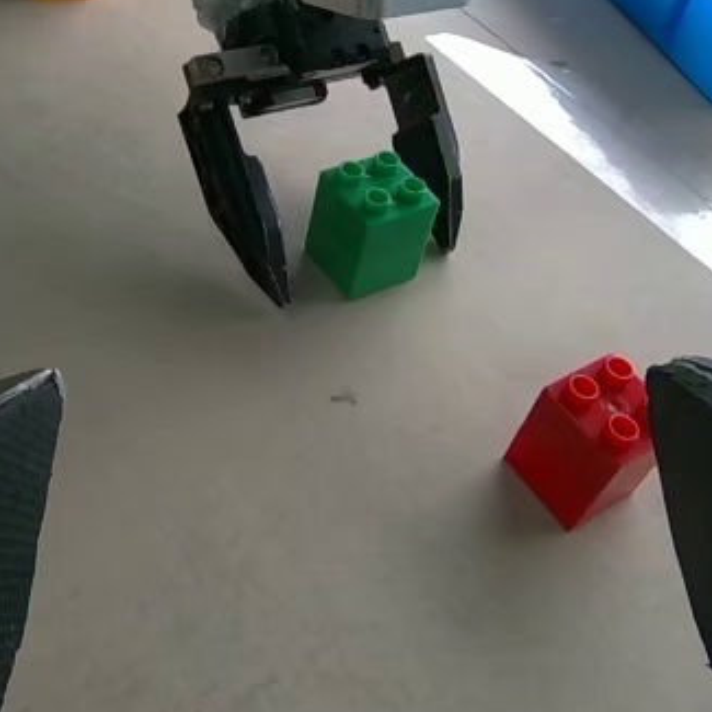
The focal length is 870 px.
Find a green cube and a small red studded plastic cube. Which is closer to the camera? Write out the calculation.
Green cube: pixel (375, 211), depth ≈ 28.4 cm
Small red studded plastic cube: pixel (581, 450), depth ≈ 23.9 cm
Depths: 23.9 < 28.4
Closer: small red studded plastic cube
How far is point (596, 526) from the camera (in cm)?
25.7
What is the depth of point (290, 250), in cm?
32.1
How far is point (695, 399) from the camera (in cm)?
8.8
